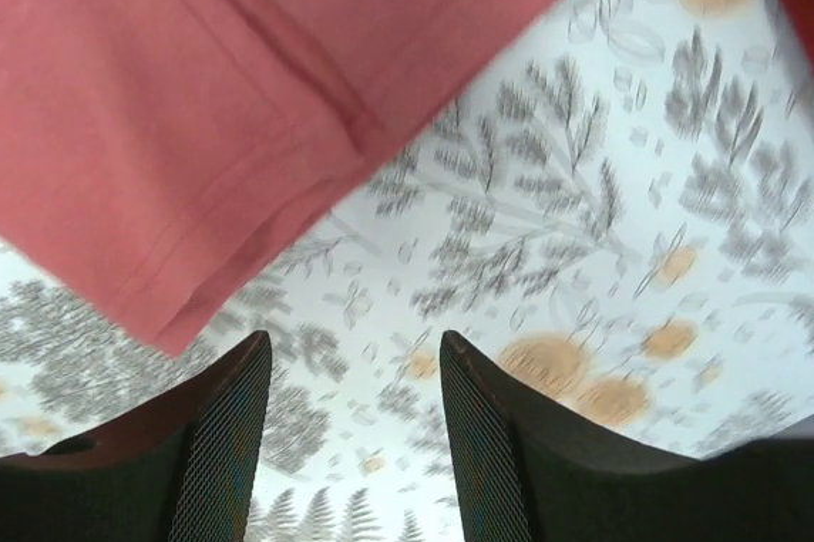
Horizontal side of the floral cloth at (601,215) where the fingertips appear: left
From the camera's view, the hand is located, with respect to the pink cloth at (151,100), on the right.
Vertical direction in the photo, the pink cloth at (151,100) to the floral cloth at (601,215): down.
